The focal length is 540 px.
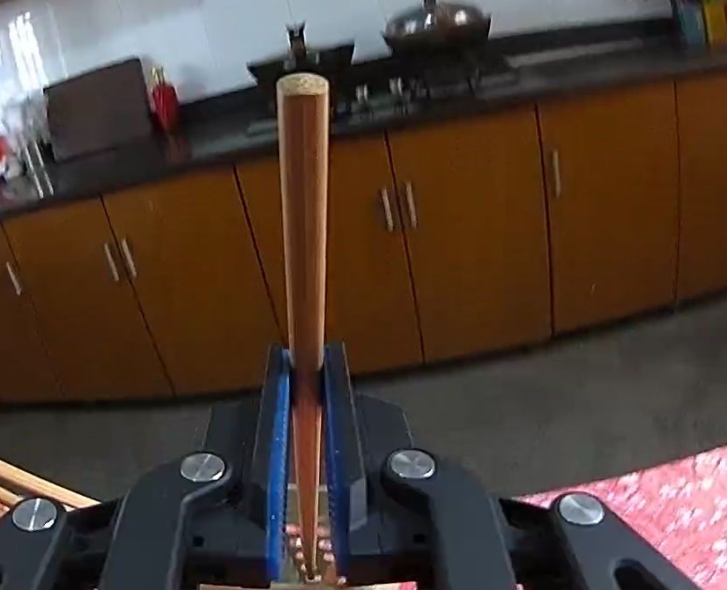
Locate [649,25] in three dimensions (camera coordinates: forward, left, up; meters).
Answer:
(1.588, -1.061, 0.920)

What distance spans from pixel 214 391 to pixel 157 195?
642 mm

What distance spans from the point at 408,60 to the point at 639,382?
1.095m

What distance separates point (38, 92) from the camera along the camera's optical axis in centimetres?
163.8

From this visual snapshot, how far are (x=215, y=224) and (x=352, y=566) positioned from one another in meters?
1.345

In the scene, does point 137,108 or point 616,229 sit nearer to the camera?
point 616,229

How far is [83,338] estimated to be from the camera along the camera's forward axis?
1516 millimetres

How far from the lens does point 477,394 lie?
1.466 m

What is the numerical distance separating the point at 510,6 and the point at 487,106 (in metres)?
0.666

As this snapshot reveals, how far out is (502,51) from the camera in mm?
1654

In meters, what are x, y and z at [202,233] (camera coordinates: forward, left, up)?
(1.354, 0.415, 0.154)

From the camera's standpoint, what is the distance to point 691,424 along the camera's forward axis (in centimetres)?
115.0

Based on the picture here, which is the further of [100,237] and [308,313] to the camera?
[100,237]

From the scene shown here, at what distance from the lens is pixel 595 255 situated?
140.5cm

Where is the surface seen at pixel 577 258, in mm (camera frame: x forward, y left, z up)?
(1407, -587, 86)

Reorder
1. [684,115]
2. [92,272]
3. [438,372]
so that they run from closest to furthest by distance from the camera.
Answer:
[684,115] → [92,272] → [438,372]

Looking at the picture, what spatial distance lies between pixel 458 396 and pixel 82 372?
1.163 meters

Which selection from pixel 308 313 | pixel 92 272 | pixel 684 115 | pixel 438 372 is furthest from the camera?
pixel 438 372

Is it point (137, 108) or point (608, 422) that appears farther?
point (137, 108)

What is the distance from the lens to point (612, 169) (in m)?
1.287

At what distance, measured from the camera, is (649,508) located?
358 millimetres

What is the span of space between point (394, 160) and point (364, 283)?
33.5 centimetres

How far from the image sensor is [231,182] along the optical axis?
4.243 feet
